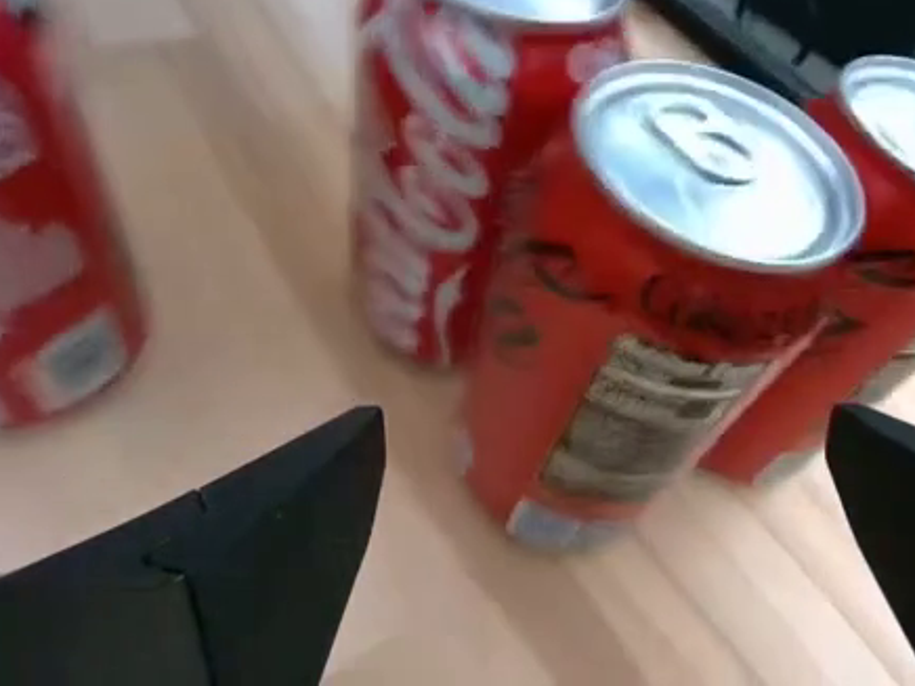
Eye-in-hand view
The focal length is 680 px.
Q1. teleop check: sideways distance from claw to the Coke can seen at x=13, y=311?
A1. Left: 13.0 centimetres

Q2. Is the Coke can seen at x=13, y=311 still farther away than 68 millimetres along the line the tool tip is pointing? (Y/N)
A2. N

